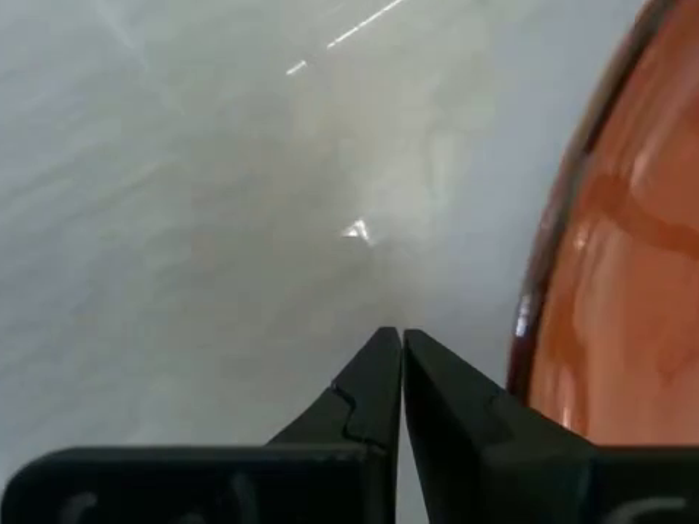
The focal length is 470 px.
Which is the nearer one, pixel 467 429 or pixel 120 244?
pixel 467 429

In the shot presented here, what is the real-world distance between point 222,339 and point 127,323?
0.067 ft

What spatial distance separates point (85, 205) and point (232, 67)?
1.67 inches

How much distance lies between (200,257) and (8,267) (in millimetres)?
38

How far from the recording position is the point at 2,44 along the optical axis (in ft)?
0.302

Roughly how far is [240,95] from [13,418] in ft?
0.277

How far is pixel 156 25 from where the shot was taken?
0.321 feet

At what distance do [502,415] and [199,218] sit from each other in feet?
0.243

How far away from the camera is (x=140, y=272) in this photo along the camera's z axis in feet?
0.338

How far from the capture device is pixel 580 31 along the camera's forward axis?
0.119 metres

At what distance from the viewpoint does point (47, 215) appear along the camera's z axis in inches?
3.84

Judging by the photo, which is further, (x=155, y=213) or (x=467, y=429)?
(x=155, y=213)

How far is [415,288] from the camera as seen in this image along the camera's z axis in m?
0.118

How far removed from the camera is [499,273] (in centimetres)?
12.3

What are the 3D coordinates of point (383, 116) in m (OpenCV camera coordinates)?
(0.008, -0.034, 0.111)

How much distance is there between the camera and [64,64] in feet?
0.312

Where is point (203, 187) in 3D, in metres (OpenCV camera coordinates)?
(-0.032, -0.016, 0.104)

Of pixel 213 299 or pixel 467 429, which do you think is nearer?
pixel 467 429

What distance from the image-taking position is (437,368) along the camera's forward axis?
3.22 inches

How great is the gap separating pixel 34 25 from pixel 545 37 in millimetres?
114

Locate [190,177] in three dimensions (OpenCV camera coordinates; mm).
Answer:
(-34, -18, 103)
